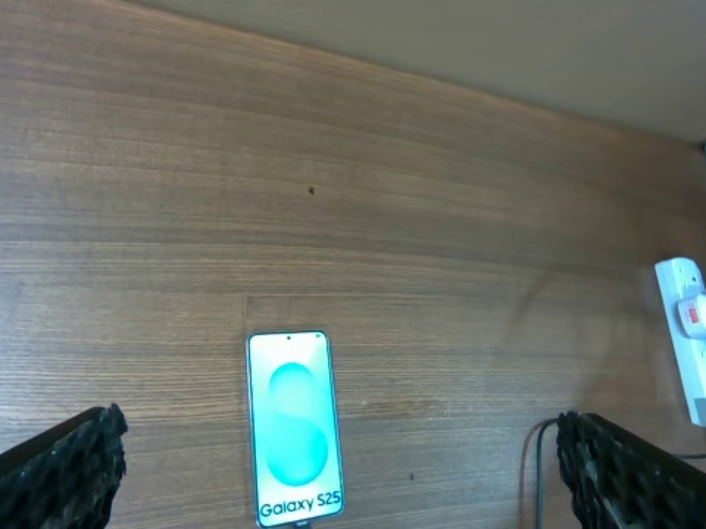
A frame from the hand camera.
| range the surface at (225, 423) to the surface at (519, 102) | 0.522 metres. |
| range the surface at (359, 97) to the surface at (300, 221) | 0.168 metres. |
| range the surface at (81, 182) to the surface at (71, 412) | 0.178 metres. |
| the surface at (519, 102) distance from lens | 0.617 metres. |
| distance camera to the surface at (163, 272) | 0.383 metres. |
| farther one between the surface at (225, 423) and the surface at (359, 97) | The surface at (359, 97). |
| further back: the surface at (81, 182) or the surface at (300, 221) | The surface at (300, 221). |
